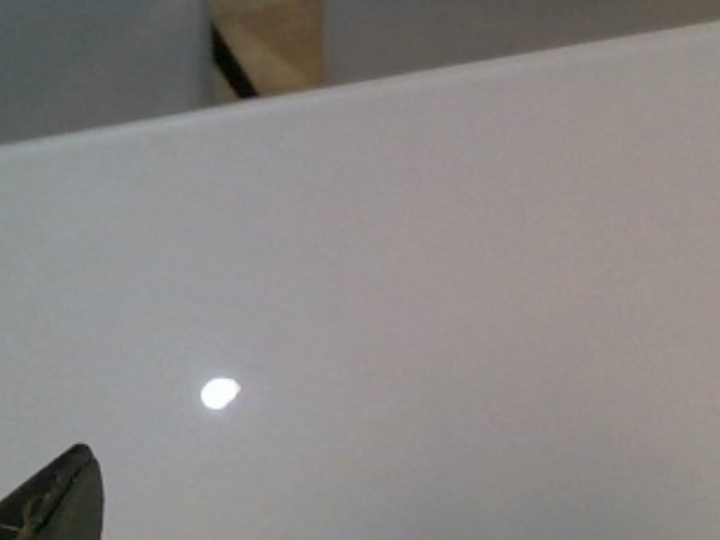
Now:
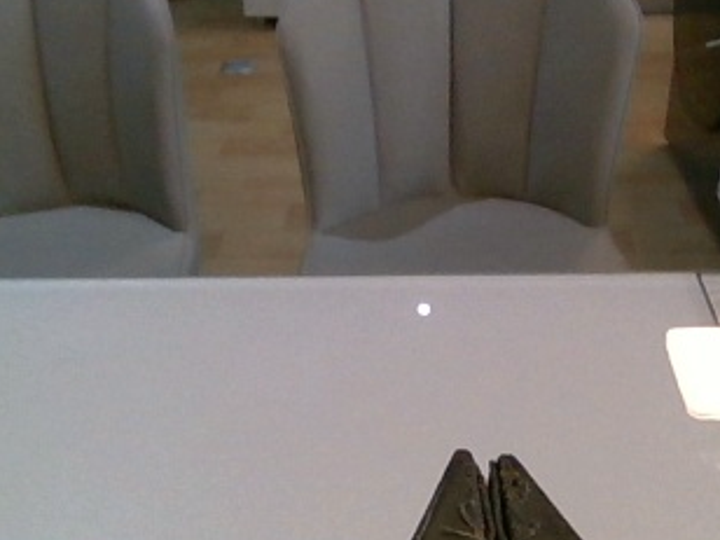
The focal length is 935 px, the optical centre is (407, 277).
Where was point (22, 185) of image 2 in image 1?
out of view
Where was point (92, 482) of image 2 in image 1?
[143, 417]
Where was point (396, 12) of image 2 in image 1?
out of view
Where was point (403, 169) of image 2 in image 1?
out of view
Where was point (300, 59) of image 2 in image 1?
out of view
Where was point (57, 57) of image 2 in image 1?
out of view
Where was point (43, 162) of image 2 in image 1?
out of view
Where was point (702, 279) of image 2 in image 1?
out of view
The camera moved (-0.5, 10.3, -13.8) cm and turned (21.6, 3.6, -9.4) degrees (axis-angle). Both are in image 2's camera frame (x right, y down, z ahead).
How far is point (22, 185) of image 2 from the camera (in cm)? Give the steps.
In image 1: out of view, so can't triangulate
Depth by eye ≈ 145.2 cm
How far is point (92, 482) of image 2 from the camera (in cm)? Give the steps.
In image 1: (143, 417)
Lens distortion: small
Without the rotation = (143, 417) rotated by (-21.6, -3.6, 9.4) degrees = (-17, 764)
Shift in y = 764 - 482 = 282 px
Pixels from centre = 764 - 277 = 487 px
Depth = (focal length · move down - pixels from centre · move ahead) / shift = (935 · 10.3 - 487 · (-13.8)) / 282 = (9630.5 - (-6720.6)) / 282 = 16351.1 / 282 = 58.0 cm
